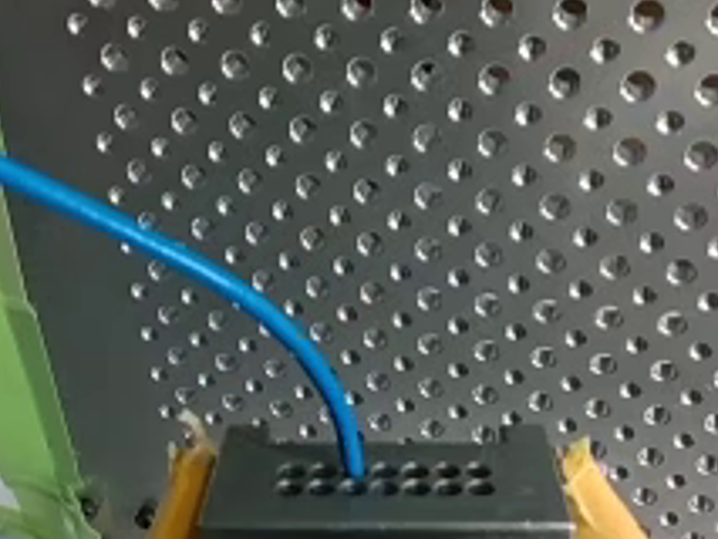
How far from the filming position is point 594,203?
314 mm

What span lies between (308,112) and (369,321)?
81mm

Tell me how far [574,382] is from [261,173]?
131 mm

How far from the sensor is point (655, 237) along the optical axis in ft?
1.048

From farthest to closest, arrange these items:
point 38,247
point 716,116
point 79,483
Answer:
point 79,483 > point 38,247 > point 716,116

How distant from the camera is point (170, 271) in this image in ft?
1.226

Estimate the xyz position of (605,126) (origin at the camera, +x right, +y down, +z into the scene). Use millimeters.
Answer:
(72, -42, 300)

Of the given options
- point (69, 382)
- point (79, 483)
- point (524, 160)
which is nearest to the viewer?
point (524, 160)

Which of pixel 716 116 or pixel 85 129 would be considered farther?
pixel 85 129

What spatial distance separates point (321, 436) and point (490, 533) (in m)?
0.285

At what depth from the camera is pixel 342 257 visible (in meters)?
0.350

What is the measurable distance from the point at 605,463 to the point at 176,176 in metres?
0.186

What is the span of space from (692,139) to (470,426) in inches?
5.43

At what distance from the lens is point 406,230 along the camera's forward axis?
336 mm

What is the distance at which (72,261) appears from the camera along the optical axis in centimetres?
38.0

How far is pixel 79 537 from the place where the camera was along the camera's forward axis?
47.4cm

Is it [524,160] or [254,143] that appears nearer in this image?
[524,160]

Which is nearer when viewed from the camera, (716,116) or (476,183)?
(716,116)

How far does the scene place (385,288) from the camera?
1.151 ft

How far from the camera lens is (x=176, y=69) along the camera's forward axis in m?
0.326

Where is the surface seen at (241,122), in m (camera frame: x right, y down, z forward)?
(-0.038, -0.047, 0.333)

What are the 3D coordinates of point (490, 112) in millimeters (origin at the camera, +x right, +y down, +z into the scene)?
(39, -47, 306)

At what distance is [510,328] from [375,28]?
113 mm
